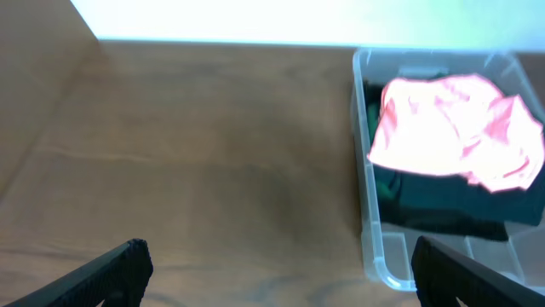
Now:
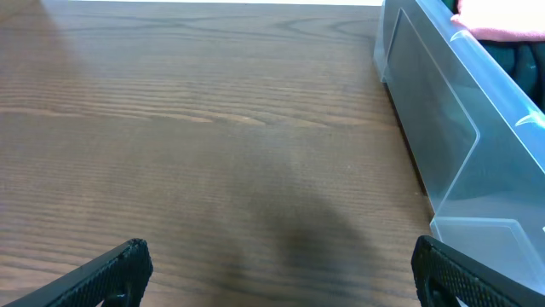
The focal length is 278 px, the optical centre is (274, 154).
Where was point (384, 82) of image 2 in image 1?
[353, 135]
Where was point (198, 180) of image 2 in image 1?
[242, 207]
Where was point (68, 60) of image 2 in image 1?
[140, 109]
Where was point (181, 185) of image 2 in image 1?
[233, 210]
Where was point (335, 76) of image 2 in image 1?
[322, 126]
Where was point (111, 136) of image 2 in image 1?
[186, 176]
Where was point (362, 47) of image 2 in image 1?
[343, 96]
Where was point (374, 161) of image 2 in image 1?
[338, 195]
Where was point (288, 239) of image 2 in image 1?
[290, 241]
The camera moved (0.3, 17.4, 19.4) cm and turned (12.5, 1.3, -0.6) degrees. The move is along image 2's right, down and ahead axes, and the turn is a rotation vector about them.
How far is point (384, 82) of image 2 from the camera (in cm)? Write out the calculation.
In image 1: (353, 135)
Lens distortion: small
With the camera's turn undone = (353, 135) rotated by (-12.5, -1.3, 0.6) degrees = (347, 197)
Disparity in y = 197 − 82 = 115 px
Pixels from centre = 197 − 154 = 43 px
Depth = (focal length × move down − pixels from centre × move ahead) ÷ disparity = (278 × 17.4 − 43 × 19.4) ÷ 115 = (4837.2 − 834.2) ÷ 115 = 4003 ÷ 115 = 34.8 cm
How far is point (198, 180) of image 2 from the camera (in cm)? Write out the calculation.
In image 1: (242, 207)
Lens distortion: small
With the camera's turn undone = (242, 207) rotated by (-12.5, -1.3, 0.6) degrees = (232, 274)
Disparity in y = 274 − 180 = 94 px
Pixels from centre = 274 − 154 = 120 px
Depth = (focal length × move down − pixels from centre × move ahead) ÷ disparity = (278 × 17.4 − 120 × 19.4) ÷ 94 = (4837.2 − 2328) ÷ 94 = 2509.2 ÷ 94 = 26.7 cm
